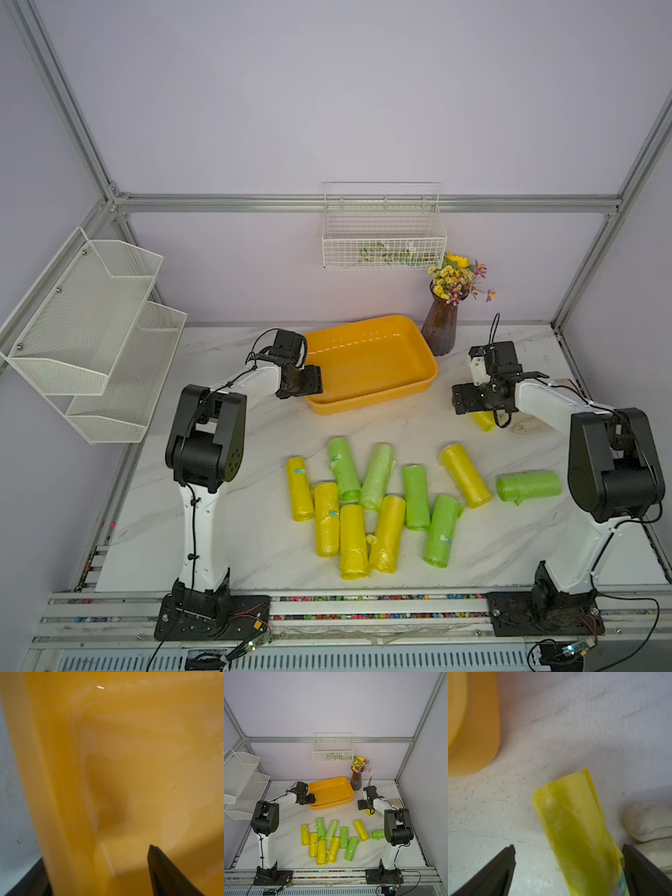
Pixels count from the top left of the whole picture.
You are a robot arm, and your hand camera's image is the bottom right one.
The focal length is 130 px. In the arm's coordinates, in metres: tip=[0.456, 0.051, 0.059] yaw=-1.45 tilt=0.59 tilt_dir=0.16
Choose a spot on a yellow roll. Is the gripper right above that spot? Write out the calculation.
Yellow roll: at (570, 820)
Spot straight below the gripper: (568, 853)
Offset right in the picture: about 0.002 m
Offset up in the picture: about 0.024 m
Picture right, in the arm's axes = (cos(yaw), sin(yaw)) = (cos(-1.45), sin(-1.45)) = (0.121, -0.993)
Picture up, in the arm's axes = (-sin(yaw), cos(yaw)) = (0.993, 0.121)
Move = offset right * picture right + offset up * picture up = 0.002 * (0.121, -0.993) + 0.024 * (0.993, 0.121) = (0.024, 0.001) m
Target = tip + move = (0.456, 0.051) + (0.024, 0.001) = (0.480, 0.052) m
Length of the move = sqrt(0.024^2 + 0.001^2) = 0.024 m
Lined up (within 0.02 m)? 0.024 >= 0.02, so no
